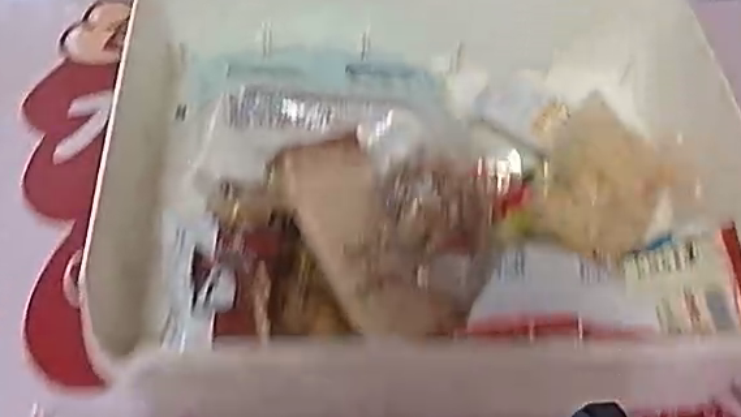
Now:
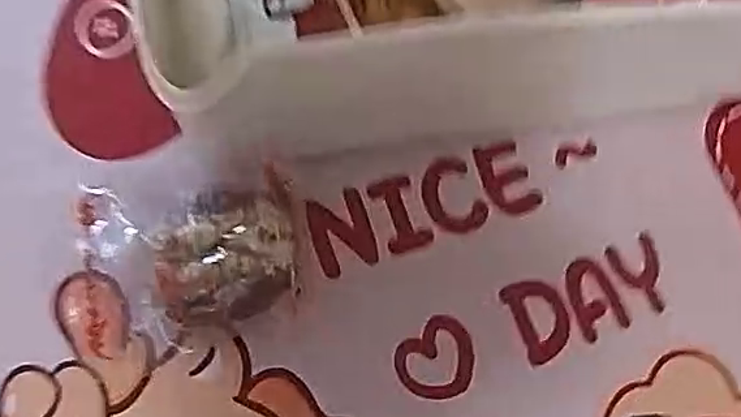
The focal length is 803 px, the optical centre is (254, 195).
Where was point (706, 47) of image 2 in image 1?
[587, 377]
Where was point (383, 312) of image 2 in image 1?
out of view
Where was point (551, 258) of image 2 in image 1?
out of view
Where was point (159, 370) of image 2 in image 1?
out of view
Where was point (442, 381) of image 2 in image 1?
out of view
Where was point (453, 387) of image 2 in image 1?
out of view
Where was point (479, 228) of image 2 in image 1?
out of view
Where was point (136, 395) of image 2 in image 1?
out of view
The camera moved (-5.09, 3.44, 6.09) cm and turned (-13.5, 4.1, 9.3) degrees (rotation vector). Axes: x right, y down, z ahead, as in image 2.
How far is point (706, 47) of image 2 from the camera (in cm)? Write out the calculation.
In image 1: (587, 377)
Lens distortion: too large to triangulate
Estimated depth ≈ 25.6 cm
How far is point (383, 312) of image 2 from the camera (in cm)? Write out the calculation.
In image 1: out of view, so can't triangulate
Estimated depth ≈ 28.2 cm
